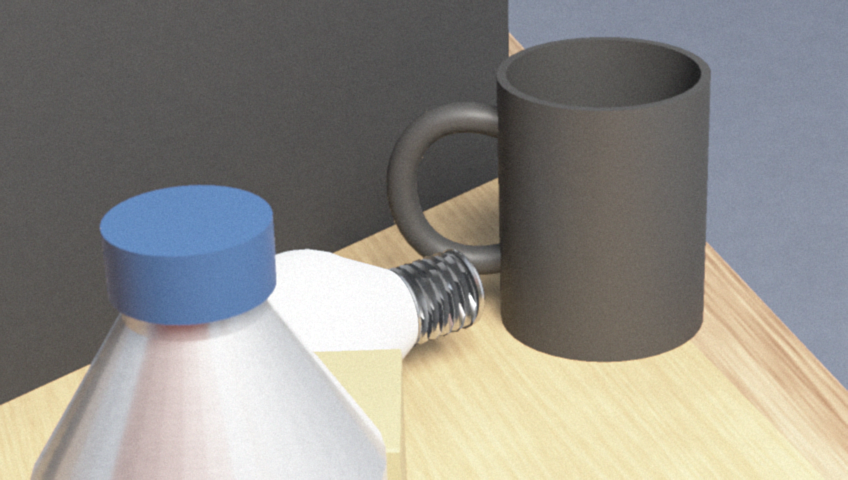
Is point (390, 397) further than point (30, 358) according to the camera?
No

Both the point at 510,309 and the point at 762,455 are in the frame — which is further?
the point at 510,309

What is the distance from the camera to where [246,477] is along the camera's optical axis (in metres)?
0.337

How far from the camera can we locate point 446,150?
74.1cm

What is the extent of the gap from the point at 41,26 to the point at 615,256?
0.622 ft

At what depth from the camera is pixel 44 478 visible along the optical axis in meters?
0.353

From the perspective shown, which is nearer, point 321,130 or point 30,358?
point 30,358

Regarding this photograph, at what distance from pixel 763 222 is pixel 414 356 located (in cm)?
222.7

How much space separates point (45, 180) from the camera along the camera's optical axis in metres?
0.606

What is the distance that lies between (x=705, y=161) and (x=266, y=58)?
151 millimetres

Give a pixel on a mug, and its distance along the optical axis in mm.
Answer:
(585, 195), 606 mm

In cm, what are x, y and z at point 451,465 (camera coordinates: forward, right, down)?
(57.6, 0.8, 6.6)

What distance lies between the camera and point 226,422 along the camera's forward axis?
0.338m

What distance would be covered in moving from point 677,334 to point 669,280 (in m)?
0.021

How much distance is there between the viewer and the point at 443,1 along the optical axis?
0.717m

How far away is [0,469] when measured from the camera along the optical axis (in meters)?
0.582

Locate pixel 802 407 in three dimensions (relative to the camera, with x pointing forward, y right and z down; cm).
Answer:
(60.1, 11.6, 5.1)

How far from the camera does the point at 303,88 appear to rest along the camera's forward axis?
677 millimetres
